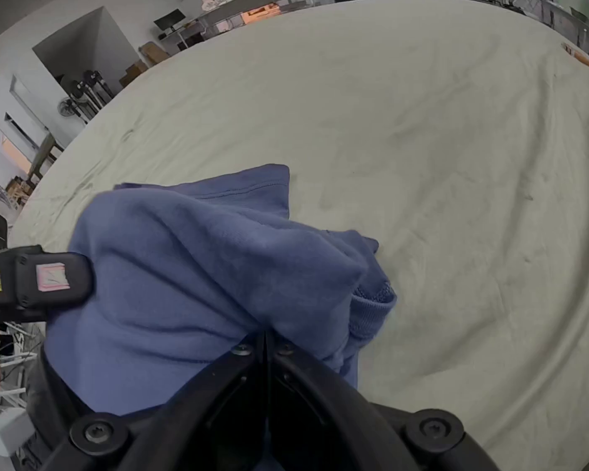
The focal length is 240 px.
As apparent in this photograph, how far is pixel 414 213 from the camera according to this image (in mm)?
114

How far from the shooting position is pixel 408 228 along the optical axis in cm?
11.1

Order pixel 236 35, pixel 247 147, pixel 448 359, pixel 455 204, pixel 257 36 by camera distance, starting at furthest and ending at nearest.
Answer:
pixel 236 35 → pixel 257 36 → pixel 247 147 → pixel 455 204 → pixel 448 359

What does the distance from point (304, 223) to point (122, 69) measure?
6.636 metres

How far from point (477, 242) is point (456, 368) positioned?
59 millimetres

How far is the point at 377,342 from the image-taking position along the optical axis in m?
0.084

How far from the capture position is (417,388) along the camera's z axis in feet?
0.257

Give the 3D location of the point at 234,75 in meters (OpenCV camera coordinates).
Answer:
(-0.086, -0.246, 0.303)

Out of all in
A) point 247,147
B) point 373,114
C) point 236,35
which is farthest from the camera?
point 236,35

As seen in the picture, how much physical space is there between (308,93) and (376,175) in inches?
5.06

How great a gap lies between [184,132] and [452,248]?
0.914ft

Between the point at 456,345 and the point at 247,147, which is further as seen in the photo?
the point at 247,147

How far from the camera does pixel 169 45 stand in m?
3.986

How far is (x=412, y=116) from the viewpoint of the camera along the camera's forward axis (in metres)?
0.150

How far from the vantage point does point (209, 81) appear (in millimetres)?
329

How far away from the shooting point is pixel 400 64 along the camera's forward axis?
0.644 feet

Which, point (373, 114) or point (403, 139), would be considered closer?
point (403, 139)

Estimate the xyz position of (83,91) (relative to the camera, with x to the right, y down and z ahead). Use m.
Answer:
(-3.225, -2.280, 2.215)

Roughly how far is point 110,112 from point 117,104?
6.9 centimetres

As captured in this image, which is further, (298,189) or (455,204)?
(298,189)

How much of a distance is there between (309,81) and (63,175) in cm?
65.2

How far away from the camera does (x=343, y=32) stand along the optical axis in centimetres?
30.0

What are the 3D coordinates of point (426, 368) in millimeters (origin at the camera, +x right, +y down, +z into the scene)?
(57, 56, 81)
